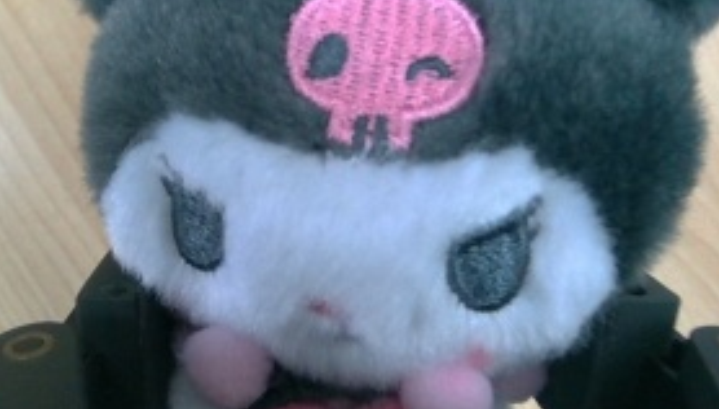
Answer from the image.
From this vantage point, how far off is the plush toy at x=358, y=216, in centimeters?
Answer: ~6.3 centimeters
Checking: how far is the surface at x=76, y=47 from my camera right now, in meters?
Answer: ~0.234 meters
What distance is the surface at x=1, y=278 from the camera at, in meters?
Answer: ~0.238 meters
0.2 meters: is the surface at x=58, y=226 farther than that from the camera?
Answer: yes
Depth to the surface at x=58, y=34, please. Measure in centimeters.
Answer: ~23.2 centimeters
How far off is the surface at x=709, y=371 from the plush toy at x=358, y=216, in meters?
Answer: ~0.044 meters
